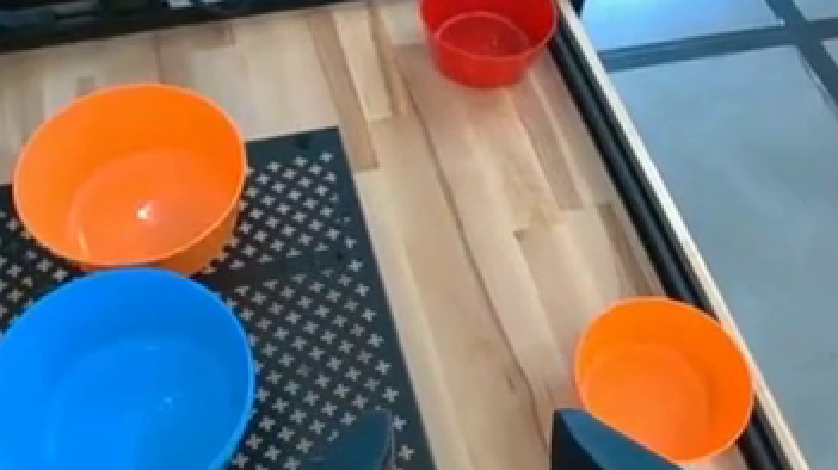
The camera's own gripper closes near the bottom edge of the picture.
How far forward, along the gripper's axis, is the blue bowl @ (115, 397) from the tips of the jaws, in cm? 24.8 cm
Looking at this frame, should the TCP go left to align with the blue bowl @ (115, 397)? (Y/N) Y
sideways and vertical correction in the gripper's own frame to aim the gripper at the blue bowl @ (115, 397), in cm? 15.8 cm to the left and 11.2 cm down
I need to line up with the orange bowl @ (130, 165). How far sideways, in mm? 178 mm to the left
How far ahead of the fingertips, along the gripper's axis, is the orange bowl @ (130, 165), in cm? 36.0 cm
